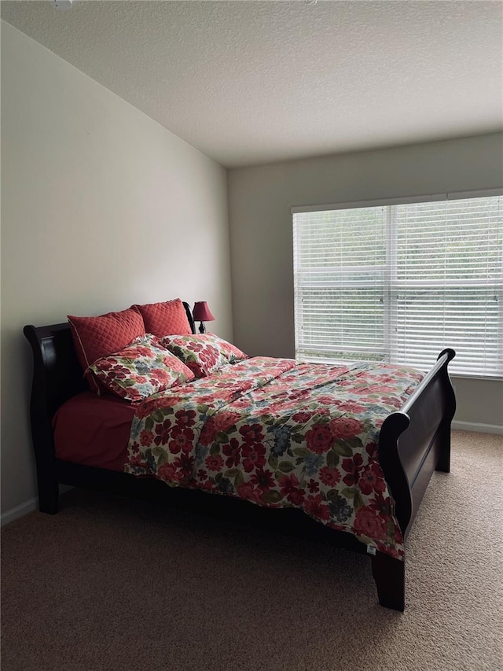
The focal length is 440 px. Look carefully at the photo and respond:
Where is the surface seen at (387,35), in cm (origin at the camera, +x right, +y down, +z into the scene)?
(74, -163, 240)

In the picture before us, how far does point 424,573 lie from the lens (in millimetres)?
2027

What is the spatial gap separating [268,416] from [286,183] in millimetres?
3151

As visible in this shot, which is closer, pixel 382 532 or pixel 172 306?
pixel 382 532

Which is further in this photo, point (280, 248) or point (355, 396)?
point (280, 248)

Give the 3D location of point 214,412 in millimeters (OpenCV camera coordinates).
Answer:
(-184, 387, 2211)

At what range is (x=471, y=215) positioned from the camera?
3846 millimetres

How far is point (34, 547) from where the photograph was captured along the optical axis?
2.25m

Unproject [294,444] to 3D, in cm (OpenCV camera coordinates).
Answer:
(19, 48, 194)

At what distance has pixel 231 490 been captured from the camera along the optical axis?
2023 mm

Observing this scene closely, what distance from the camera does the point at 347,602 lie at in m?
1.83

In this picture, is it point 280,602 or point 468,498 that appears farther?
point 468,498

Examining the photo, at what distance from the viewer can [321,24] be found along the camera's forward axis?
2309mm

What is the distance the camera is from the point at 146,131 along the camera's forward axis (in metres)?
3.50

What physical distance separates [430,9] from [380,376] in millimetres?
1986

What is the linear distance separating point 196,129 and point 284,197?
1.21 meters

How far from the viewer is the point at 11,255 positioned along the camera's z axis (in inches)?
96.1

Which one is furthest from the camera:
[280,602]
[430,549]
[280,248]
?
[280,248]

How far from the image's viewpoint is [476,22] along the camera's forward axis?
90.5 inches

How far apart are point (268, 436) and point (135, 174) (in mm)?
2421

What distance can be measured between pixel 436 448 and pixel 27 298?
105 inches

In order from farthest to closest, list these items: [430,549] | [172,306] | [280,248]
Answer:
[280,248], [172,306], [430,549]

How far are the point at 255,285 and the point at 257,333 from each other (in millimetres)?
528
